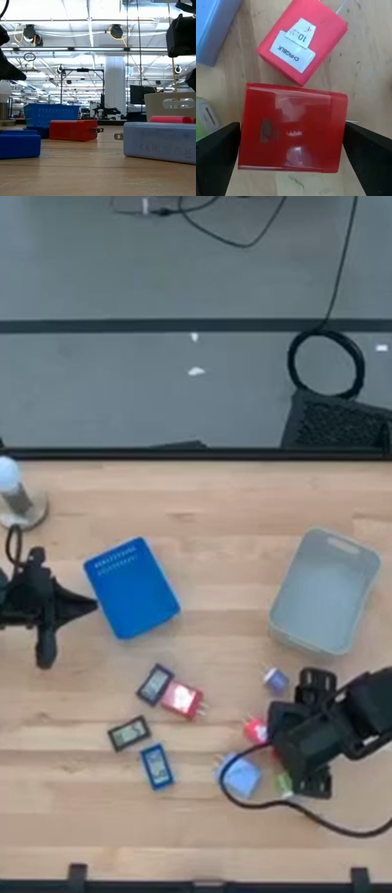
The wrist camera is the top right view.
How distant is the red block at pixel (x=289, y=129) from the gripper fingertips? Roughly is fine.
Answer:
Roughly 2 cm.
